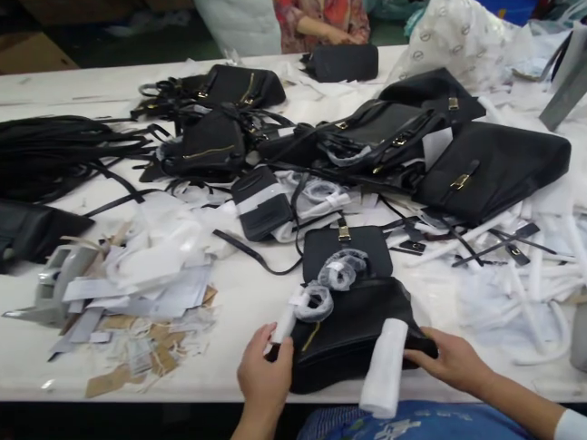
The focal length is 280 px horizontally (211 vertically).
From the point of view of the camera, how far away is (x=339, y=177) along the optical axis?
69.9 cm

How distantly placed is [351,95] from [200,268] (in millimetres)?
867

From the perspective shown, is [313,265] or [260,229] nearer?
[313,265]

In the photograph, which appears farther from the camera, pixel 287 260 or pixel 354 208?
pixel 354 208

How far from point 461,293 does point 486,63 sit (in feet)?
3.04

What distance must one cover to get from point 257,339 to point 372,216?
1.476 feet

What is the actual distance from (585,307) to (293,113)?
3.541 feet

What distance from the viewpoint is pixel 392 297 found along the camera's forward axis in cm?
45.2

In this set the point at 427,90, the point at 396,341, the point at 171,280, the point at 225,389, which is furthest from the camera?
the point at 427,90

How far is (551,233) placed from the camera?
1.650 ft

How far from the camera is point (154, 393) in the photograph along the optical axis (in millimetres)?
562

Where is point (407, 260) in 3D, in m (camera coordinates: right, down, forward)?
(0.252, 0.119, 0.586)

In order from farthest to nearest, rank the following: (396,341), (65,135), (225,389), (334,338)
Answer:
1. (65,135)
2. (225,389)
3. (334,338)
4. (396,341)

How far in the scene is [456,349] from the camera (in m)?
0.34

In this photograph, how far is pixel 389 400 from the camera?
24.5cm

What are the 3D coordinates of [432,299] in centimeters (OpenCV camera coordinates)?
(28.3, 21.8, 52.3)

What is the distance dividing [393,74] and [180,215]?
0.86 m

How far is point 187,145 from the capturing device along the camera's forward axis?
95.4 cm

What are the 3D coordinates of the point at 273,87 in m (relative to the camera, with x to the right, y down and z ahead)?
(-0.059, -0.598, 1.038)

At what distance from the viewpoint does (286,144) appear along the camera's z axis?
79.1cm

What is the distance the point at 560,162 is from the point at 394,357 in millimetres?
587

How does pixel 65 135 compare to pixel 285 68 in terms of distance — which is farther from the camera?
pixel 285 68

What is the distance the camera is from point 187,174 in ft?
3.00
